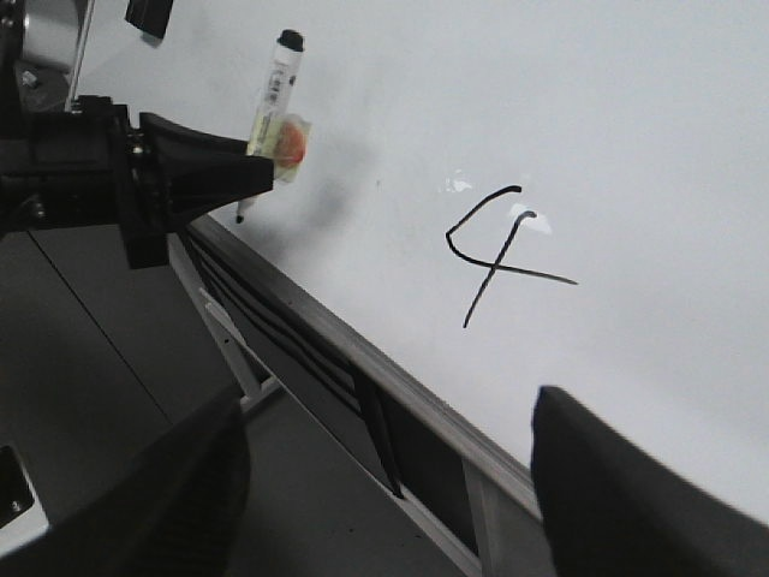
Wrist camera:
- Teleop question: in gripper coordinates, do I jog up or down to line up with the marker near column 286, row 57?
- Up
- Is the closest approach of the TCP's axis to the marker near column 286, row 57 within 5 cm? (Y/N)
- N
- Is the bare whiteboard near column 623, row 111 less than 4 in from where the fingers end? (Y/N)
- N
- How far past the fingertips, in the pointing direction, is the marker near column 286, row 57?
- Approx. 264 mm
